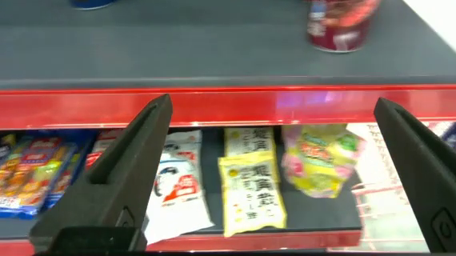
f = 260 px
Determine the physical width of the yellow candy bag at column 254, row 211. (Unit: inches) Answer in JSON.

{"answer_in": 4.8}

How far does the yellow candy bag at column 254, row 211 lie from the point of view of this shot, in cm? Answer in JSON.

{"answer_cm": 53.9}

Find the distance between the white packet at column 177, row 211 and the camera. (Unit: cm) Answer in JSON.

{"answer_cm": 52.5}

